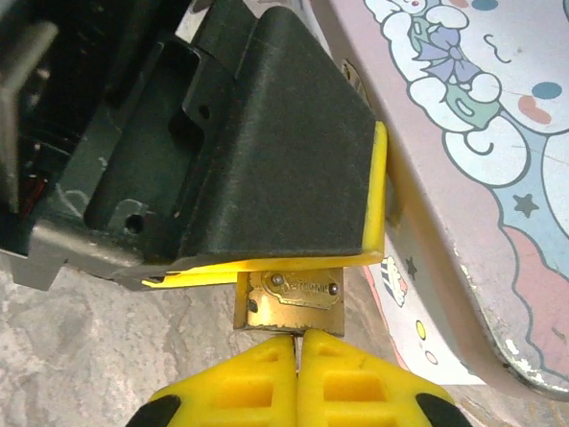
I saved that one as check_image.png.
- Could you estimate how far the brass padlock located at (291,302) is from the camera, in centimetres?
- 9.1 centimetres.
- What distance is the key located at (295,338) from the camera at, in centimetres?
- 8.9 centimetres.
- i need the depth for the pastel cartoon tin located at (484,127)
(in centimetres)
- 9.4 centimetres.
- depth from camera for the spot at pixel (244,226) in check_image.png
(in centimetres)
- 6.2 centimetres.
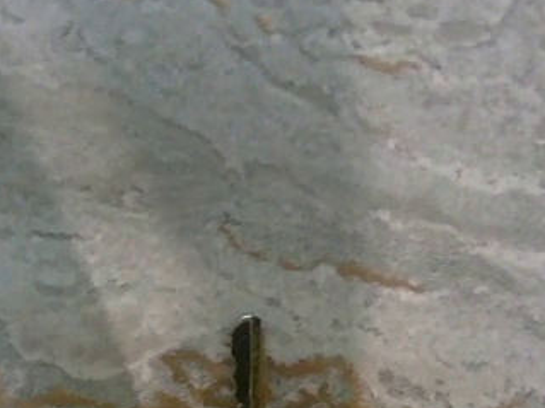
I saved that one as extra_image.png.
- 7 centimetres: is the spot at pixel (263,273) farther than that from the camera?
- Yes.
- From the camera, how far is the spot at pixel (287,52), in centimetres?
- 8.7 centimetres.
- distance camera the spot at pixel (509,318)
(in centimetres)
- 9.2 centimetres.
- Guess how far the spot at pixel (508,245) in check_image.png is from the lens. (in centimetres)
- 8.2 centimetres.
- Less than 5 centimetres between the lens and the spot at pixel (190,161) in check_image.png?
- No.
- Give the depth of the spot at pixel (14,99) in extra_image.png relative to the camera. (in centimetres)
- 8.5 centimetres.
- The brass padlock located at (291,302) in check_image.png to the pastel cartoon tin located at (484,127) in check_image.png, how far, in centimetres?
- 6.6 centimetres.
